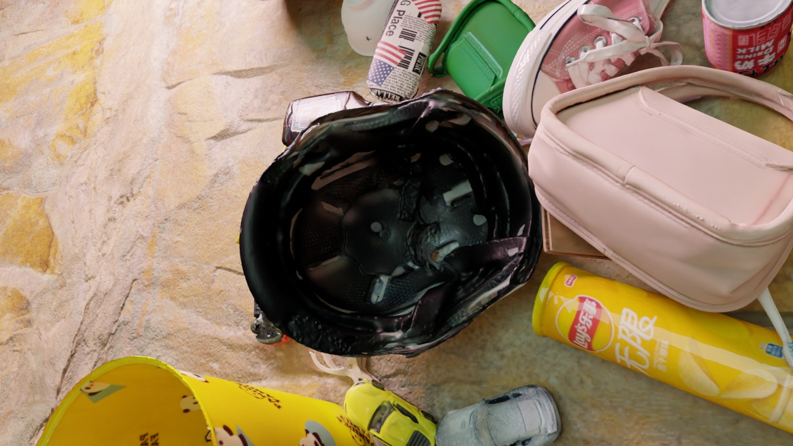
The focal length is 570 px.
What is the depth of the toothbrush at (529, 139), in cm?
57.5
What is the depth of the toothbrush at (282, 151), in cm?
78.9
